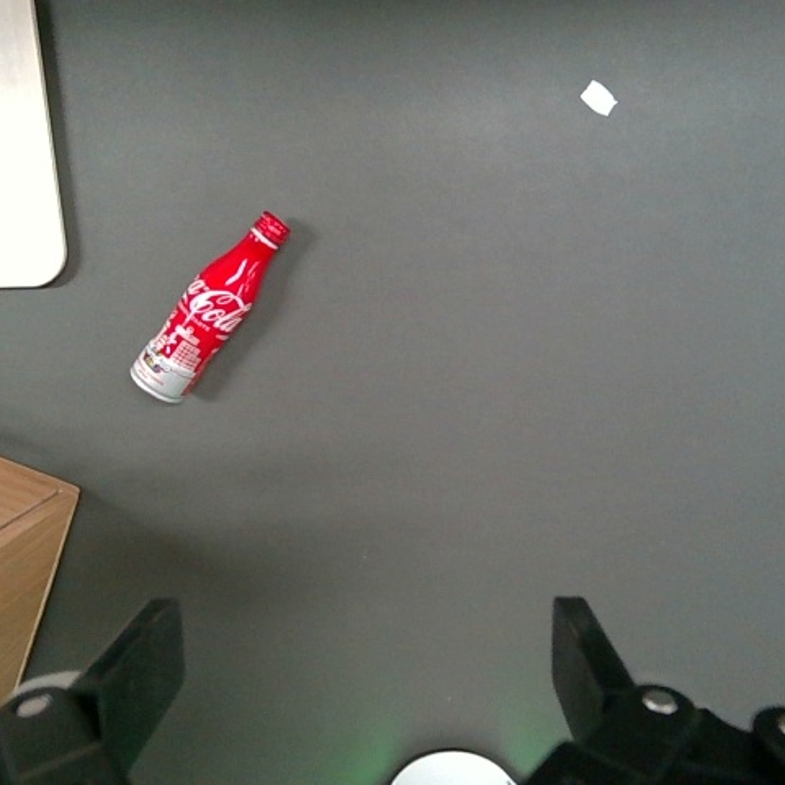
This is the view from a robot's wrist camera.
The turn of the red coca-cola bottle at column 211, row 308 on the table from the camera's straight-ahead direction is 35 degrees.
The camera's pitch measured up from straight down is 11 degrees.
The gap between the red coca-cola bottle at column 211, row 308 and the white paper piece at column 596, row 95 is 10.9 in.
